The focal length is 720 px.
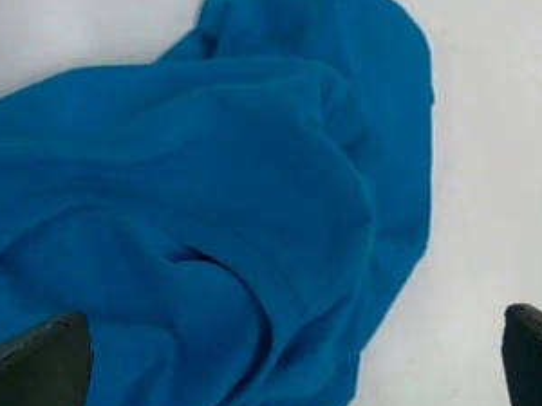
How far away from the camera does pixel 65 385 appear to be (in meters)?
0.135

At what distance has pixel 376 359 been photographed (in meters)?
0.403

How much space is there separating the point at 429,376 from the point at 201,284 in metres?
0.186

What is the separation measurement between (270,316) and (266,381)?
1.37 inches

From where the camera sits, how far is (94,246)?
11.66 inches

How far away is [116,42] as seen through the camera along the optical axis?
0.364m

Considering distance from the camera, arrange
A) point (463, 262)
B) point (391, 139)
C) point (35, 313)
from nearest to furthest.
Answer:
point (35, 313), point (391, 139), point (463, 262)

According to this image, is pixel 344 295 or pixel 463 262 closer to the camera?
pixel 344 295

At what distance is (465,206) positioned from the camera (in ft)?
1.460

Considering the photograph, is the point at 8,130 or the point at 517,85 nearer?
the point at 8,130

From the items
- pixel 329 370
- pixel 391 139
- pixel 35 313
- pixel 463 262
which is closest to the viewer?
pixel 35 313

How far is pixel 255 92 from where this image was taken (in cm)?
31.1

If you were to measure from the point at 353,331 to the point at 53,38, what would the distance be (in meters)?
0.203

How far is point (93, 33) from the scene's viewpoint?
359mm

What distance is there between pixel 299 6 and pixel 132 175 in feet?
0.426

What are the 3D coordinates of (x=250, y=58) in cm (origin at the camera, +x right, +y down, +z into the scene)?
(-0.9, -6.7, 33.6)

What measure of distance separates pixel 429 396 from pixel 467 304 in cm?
6.3

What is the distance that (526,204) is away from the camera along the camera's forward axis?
468 millimetres

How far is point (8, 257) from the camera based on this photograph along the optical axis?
0.945ft

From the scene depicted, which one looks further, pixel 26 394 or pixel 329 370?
pixel 329 370

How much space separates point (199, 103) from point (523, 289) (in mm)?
263

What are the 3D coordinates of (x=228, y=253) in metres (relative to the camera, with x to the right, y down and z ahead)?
(-0.017, 0.021, 0.298)

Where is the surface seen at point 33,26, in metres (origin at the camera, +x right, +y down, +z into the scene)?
(-0.111, -0.083, 0.347)
